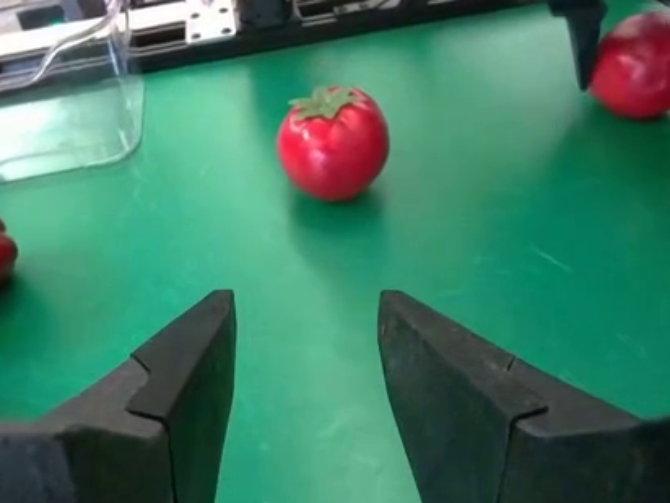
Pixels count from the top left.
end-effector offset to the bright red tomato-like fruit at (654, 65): 0.230 meters right, 0.039 meters up and 0.242 meters forward
